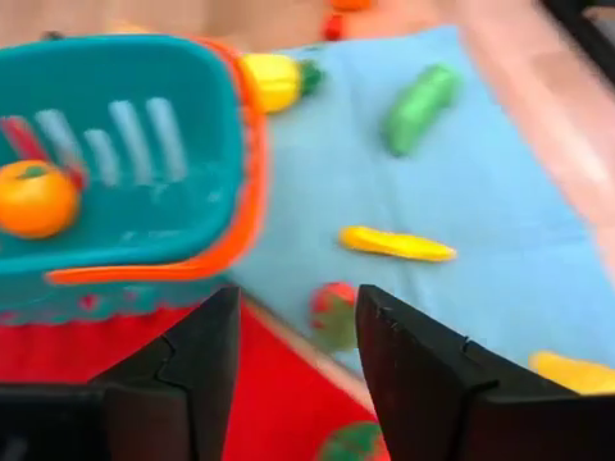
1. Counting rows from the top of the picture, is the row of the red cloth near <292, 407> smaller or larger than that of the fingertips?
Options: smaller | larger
larger
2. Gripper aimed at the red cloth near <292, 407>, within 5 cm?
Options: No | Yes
No
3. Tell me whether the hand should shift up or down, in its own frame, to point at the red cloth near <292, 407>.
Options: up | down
down
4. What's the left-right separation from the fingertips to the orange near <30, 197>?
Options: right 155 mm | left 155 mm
left 155 mm
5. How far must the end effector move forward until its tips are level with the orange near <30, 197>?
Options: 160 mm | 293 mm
160 mm
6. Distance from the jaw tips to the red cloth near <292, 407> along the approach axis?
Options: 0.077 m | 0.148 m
0.077 m
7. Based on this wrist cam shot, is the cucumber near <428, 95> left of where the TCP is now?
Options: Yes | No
No
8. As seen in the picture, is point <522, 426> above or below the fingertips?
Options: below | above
below
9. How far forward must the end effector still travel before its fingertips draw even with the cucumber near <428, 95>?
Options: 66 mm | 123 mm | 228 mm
228 mm
